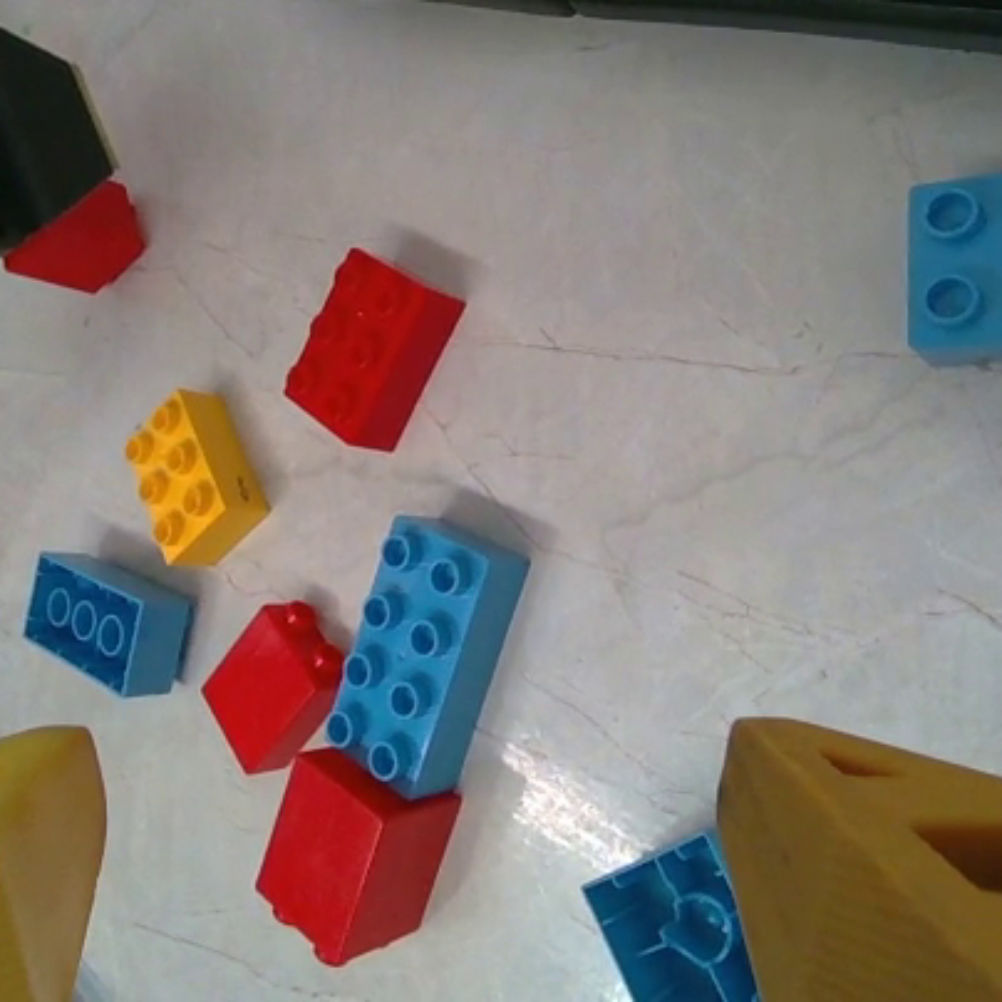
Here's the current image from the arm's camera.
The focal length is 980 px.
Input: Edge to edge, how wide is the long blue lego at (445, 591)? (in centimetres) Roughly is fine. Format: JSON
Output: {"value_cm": 4}
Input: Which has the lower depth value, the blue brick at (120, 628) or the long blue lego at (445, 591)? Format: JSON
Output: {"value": "long blue lego"}
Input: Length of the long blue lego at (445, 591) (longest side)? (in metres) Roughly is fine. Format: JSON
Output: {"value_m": 0.06}
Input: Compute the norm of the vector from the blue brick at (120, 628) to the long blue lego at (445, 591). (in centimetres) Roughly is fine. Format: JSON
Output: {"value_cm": 14}
